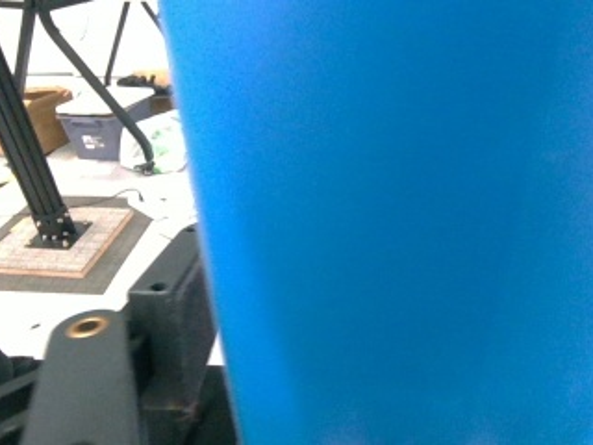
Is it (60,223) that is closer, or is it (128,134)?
(60,223)

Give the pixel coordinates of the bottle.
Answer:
(427, 214)

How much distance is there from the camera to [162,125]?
7.626ft

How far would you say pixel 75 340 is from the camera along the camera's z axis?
0.257 ft

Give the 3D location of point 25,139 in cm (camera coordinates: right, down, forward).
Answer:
(-96.8, -29.5, 145.9)

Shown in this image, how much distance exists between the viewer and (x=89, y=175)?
2.20m

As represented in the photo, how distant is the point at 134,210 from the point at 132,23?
7.078ft

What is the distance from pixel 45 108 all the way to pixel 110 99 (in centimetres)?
59.3

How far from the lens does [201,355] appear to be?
97 mm

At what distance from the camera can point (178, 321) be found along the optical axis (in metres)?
0.09

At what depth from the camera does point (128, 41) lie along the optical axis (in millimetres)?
3294

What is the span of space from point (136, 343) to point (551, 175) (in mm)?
78

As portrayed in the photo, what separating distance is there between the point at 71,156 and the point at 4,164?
352 mm

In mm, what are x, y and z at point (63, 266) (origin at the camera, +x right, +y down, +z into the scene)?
(-864, 162, 1520)

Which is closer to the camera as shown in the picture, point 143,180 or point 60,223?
point 60,223

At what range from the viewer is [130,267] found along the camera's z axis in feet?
4.99

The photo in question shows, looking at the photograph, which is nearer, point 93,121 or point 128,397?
point 128,397

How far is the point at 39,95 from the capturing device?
103.20 inches
